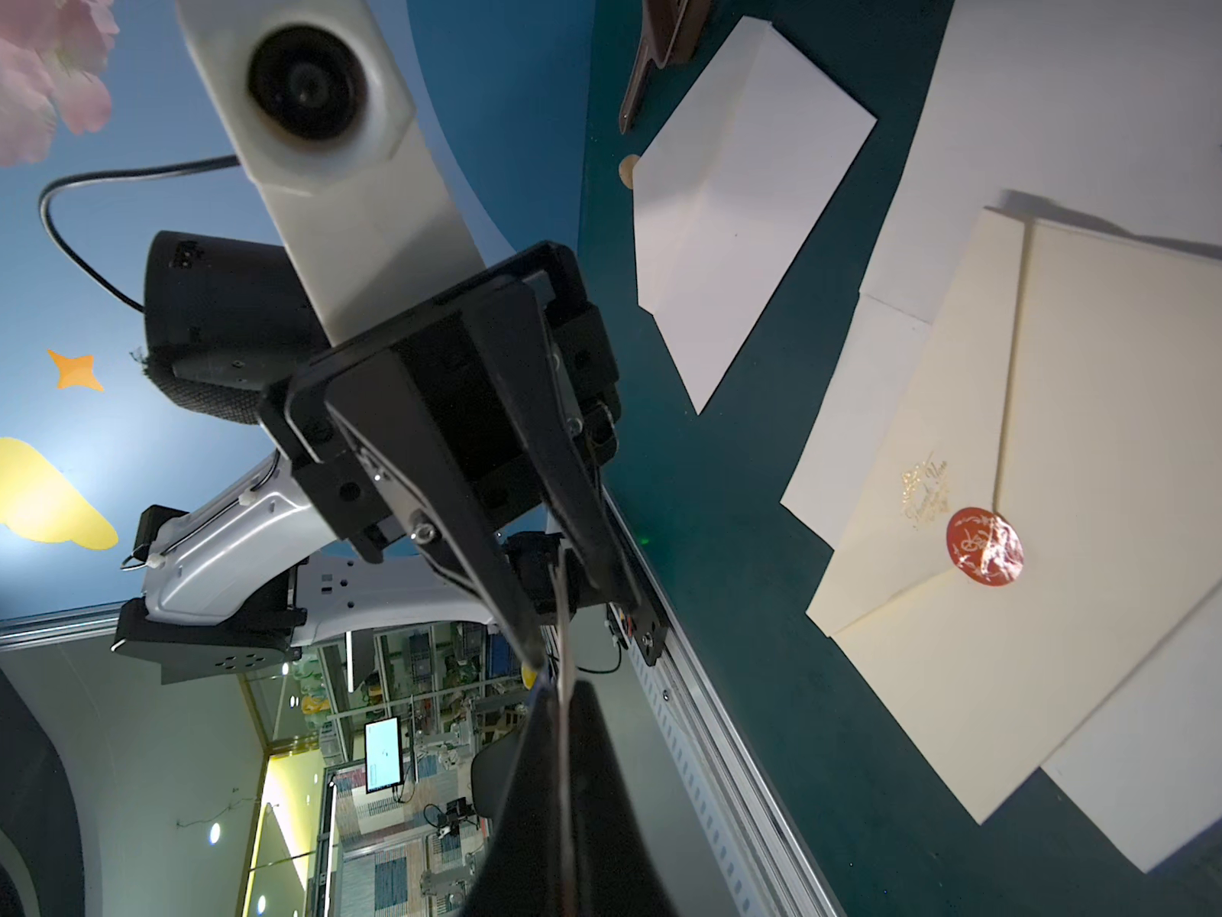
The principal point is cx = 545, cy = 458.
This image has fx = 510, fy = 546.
<question>With axes x right, y down, z forward, give the vector in mm that goes from the camera to the red seal.</question>
<answer>(178, 46, 213)</answer>
<question>In mm, what is the displacement from the camera's optical center to the envelope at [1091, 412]? Use the axes x right, y down, z forward.</question>
<answer>(184, -5, 176)</answer>
